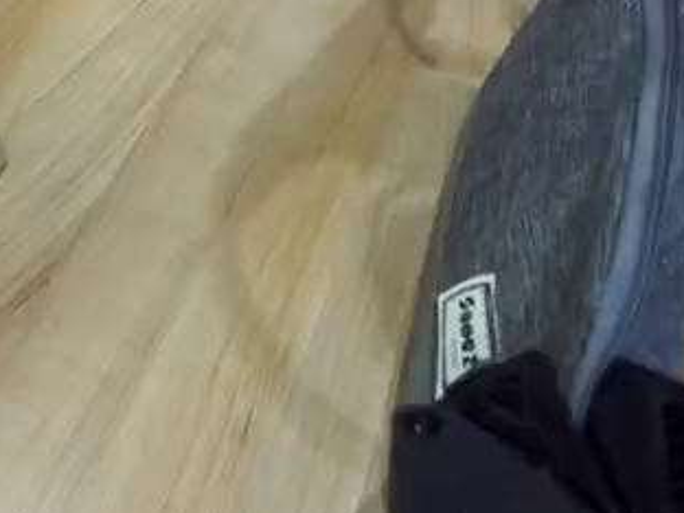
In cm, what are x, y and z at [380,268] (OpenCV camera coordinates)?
(1.4, 0.5, 29.4)

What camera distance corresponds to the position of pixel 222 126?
1.083ft

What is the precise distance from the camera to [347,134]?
337 millimetres

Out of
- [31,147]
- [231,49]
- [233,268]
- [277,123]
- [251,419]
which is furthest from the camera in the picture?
[231,49]

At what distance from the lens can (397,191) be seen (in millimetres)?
319

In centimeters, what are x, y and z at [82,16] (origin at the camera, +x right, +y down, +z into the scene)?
(-11.3, -10.4, 36.2)

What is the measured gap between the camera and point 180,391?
25.3 cm

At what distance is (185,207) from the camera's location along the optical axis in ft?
0.987

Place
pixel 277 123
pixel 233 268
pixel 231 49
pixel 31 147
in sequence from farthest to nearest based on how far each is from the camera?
1. pixel 231 49
2. pixel 277 123
3. pixel 31 147
4. pixel 233 268

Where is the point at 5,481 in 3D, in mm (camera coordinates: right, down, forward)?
(-96, 65, 229)

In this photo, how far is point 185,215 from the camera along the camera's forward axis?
29.9 cm

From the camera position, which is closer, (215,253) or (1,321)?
(1,321)

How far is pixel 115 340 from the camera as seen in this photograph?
26.2 centimetres

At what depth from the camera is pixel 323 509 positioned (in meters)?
0.234

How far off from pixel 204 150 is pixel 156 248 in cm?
5.3

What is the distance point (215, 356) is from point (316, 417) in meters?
0.039

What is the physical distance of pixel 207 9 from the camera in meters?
0.376

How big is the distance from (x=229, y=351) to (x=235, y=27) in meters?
0.172

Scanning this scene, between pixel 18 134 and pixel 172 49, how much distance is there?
79 millimetres

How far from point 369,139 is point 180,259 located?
9.9 centimetres

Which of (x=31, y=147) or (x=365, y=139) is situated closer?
(x=31, y=147)

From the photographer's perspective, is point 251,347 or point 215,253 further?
point 215,253

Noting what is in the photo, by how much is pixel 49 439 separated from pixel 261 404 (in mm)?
64
